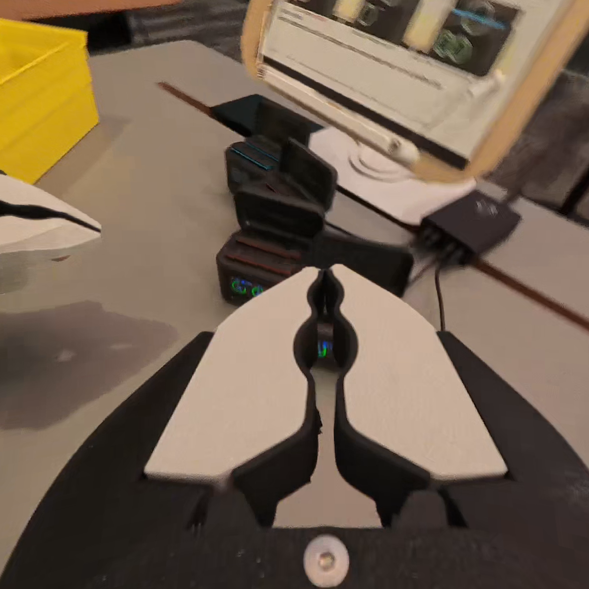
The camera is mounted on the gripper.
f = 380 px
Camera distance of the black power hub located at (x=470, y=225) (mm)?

387 millimetres

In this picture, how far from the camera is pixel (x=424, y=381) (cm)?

7.9 centimetres

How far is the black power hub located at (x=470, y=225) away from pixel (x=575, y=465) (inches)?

14.6 inches

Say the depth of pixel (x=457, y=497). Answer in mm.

58 millimetres

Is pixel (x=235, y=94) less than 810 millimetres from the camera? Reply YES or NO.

YES

